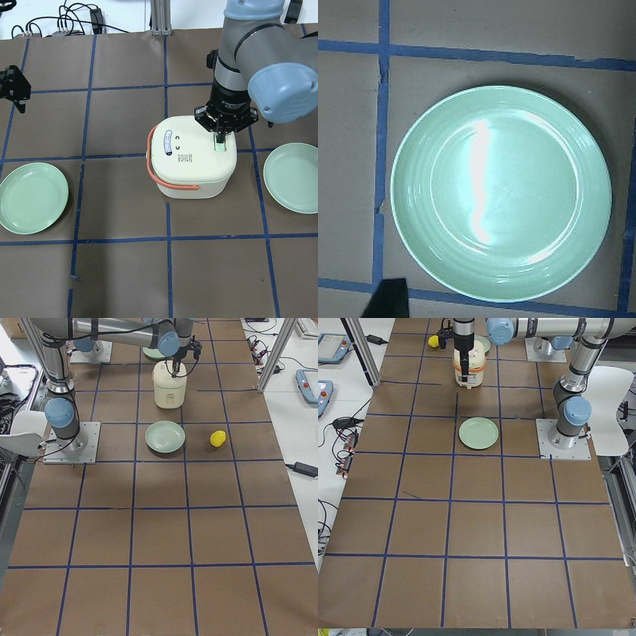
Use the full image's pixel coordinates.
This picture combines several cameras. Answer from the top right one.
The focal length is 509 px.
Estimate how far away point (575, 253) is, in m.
0.474
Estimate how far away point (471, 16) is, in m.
0.466
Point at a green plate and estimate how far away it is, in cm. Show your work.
Pixel: (502, 191)
Endpoints: (389, 194), (611, 194)
Size in pixels = 611 - 389 = 222 px
Actual size: about 20.5 cm
Distance from the camera = focal length * actual size / size in pixels = 509 * 20.5 / 222 = 47.0 cm
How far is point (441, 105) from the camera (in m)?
0.467
